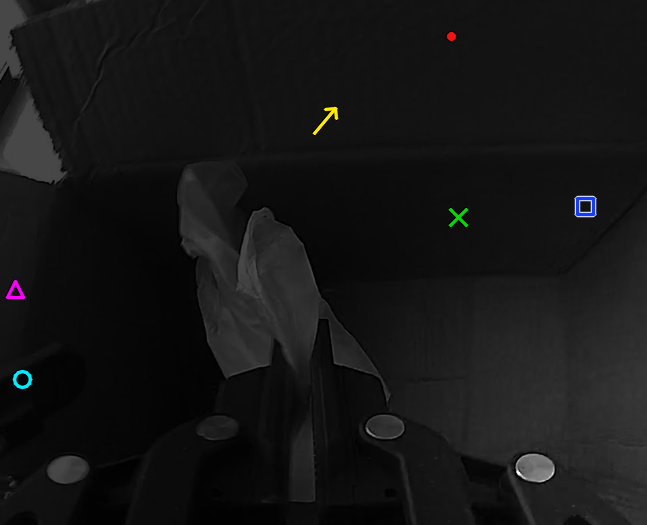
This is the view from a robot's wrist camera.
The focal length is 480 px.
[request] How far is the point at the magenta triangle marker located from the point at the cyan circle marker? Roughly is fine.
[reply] My estimate is 11 centimeters.
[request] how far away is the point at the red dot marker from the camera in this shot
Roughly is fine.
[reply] 15 centimeters from the camera.
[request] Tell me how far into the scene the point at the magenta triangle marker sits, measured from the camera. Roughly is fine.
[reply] Its depth is about 19 centimeters.
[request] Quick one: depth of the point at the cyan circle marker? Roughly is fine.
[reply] About 10 centimeters.
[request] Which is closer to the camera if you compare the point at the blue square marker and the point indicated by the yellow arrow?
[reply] Going with the point indicated by the yellow arrow.
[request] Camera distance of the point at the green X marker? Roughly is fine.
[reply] 24 centimeters.
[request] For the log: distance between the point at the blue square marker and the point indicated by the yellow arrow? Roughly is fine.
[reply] ~14 centimeters
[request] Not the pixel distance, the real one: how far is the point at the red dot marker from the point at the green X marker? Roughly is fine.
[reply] I'd say 11 centimeters.
